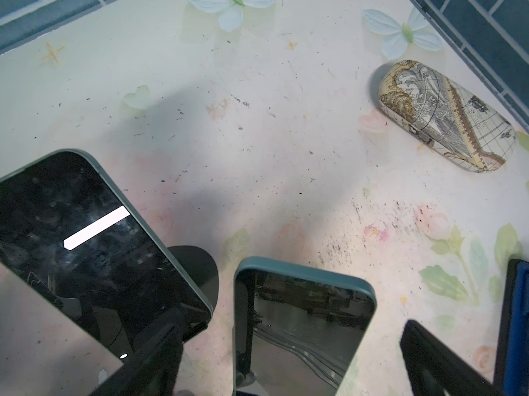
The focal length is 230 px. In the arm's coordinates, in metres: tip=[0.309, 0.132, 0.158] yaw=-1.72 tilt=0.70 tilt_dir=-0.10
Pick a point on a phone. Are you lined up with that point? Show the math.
Phone: at (306, 309)
Where the gripper would land if it went straight down: (288, 319)
Gap right in the image ~ 0.010 m
Gap up in the image ~ 0.006 m
Image right, in the arm's axes = (cos(yaw), sin(yaw)) = (cos(-1.72), sin(-1.72)) = (-0.149, -0.989)
Image up, in the arm's axes = (-sin(yaw), cos(yaw)) = (0.989, -0.149)
Move = gap right * image right + gap up * image up = 0.010 * (-0.149, -0.989) + 0.006 * (0.989, -0.149) = (0.004, -0.011) m
Target = tip + move = (0.309, 0.132) + (0.004, -0.011) = (0.313, 0.121) m
Length of the move = sqrt(0.004**2 + (-0.011)**2) = 0.012 m
Lined up (within 0.02 m)? 0.012 < 0.02, so yes
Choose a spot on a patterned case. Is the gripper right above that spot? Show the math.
Patterned case: at (431, 106)
Where the gripper would land if it went straight down: (288, 319)
Gap right in the image ~ 0.156 m
Gap up in the image ~ 0.184 m
Image right, in the arm's axes = (cos(yaw), sin(yaw)) = (cos(-1.72), sin(-1.72)) = (-0.149, -0.989)
Image up, in the arm's axes = (-sin(yaw), cos(yaw)) = (0.989, -0.149)
Move = gap right * image right + gap up * image up = 0.156 * (-0.149, -0.989) + 0.184 * (0.989, -0.149) = (0.159, -0.182) m
Target = tip + move = (0.309, 0.132) + (0.159, -0.182) = (0.468, -0.050) m
Length of the move = sqrt(0.159**2 + (-0.182)**2) = 0.242 m
Lined up (within 0.02 m)? 0.242 >= 0.02, so no
